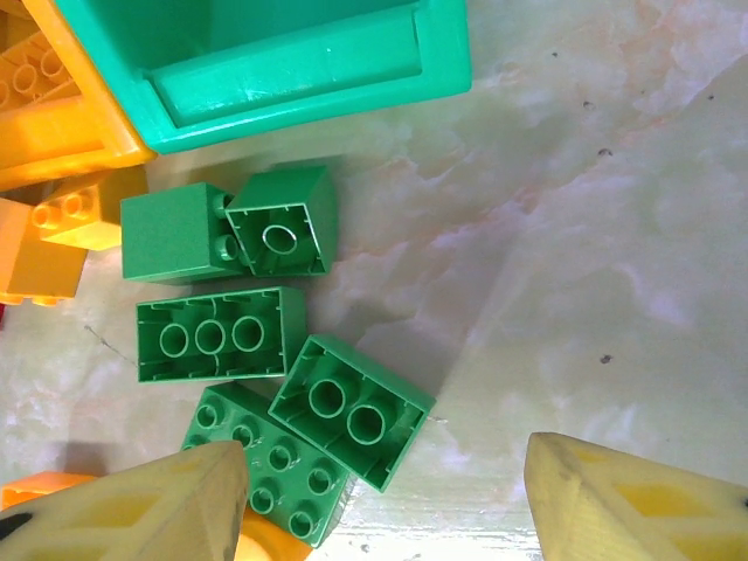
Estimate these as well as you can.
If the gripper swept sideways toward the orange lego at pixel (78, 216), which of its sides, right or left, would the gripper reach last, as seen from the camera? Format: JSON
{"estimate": "left"}
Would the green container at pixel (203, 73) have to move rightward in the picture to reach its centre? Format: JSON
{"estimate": "yes"}
